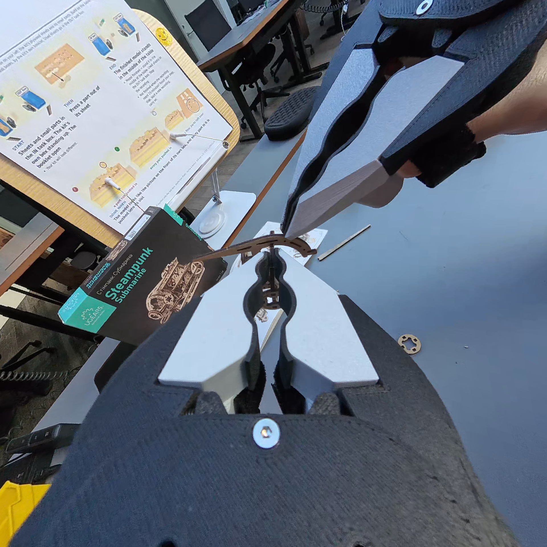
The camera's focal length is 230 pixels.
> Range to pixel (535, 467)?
I'd estimate 17.9 cm.
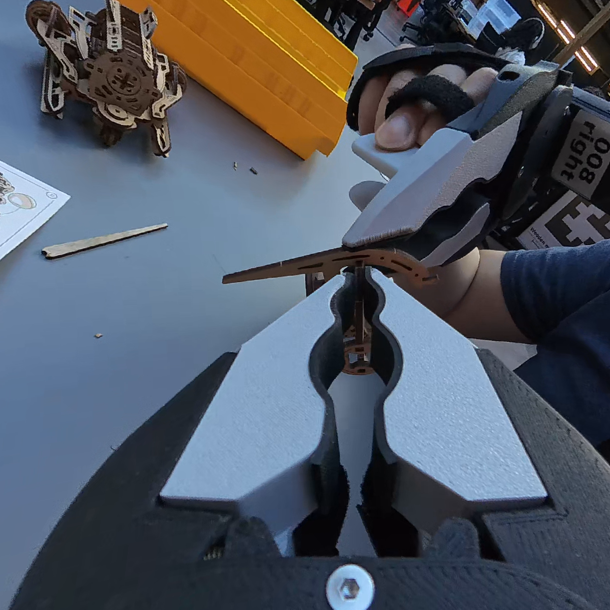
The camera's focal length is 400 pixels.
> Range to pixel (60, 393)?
I'd estimate 25.3 cm.
